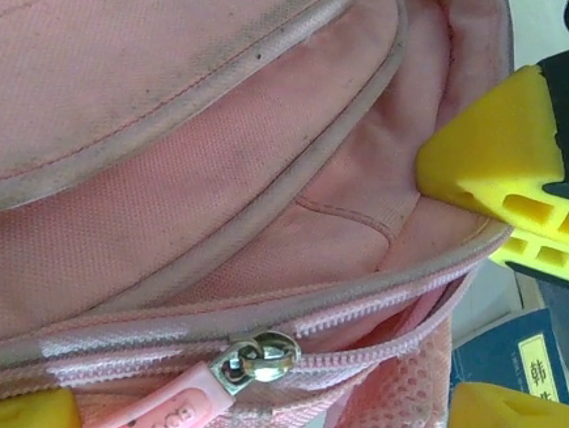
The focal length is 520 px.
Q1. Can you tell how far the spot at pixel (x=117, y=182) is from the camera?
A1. ~10.5 centimetres

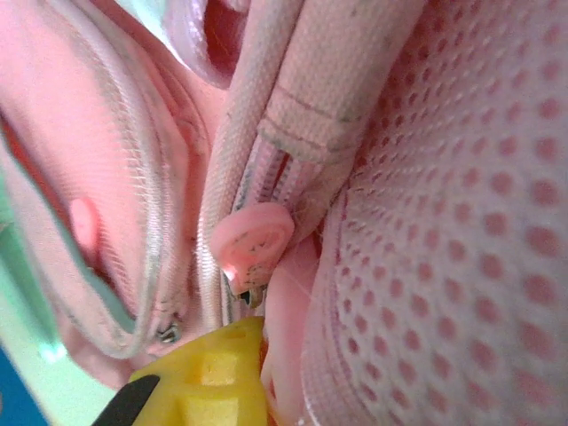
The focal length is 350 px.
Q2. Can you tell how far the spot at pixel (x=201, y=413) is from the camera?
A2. ~5.9 centimetres

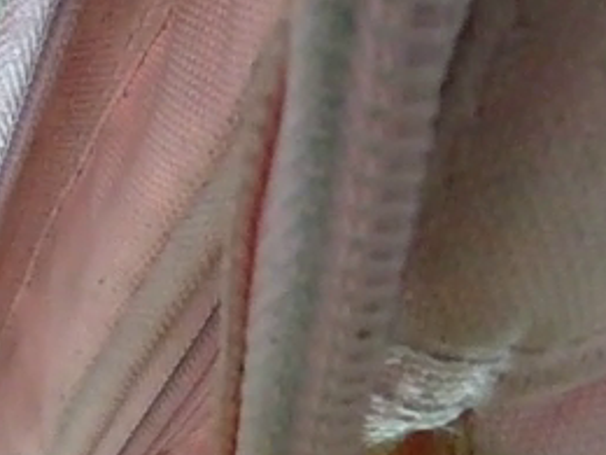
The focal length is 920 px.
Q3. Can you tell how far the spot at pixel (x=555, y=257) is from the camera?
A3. ~8.7 centimetres

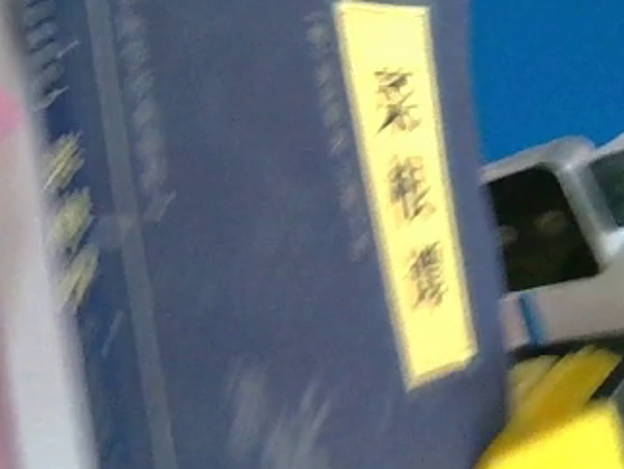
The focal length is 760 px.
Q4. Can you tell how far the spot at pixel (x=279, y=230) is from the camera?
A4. ~15.1 centimetres

